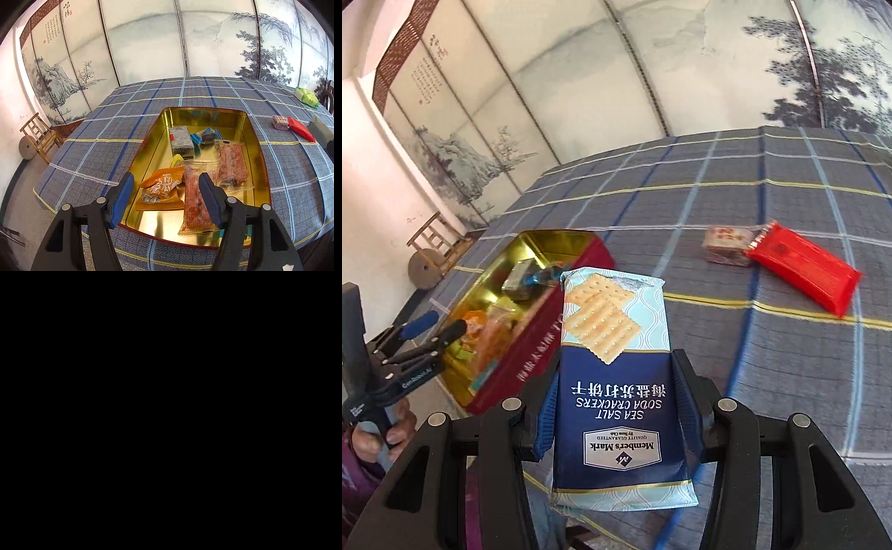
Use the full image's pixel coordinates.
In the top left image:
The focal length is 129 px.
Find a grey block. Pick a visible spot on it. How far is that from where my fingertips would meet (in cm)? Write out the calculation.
Where the fingertips would meet: at (166, 175), depth ~ 13.1 cm
Grey block: at (181, 142), depth ~ 21.3 cm
Forward = object depth - fingertip depth = 21.3 - 13.1 = 8.2 cm
Right of the fingertips ~ 2.5 cm
Down from the fingertips ~ -3.4 cm
Straight-line distance = sqrt(forward**2 + right**2 + down**2) = sqrt(8.2**2 + 2.5**2 + (-3.4)**2) = 9.2 cm
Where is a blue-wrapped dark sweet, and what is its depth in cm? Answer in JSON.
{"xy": [207, 135], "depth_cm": 22.6}
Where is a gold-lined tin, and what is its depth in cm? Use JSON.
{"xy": [208, 109], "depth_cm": 24.6}
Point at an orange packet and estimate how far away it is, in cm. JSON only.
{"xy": [163, 190], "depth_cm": 15.0}
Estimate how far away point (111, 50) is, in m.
0.663
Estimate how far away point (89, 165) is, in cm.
24.2
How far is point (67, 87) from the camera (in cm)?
94.0
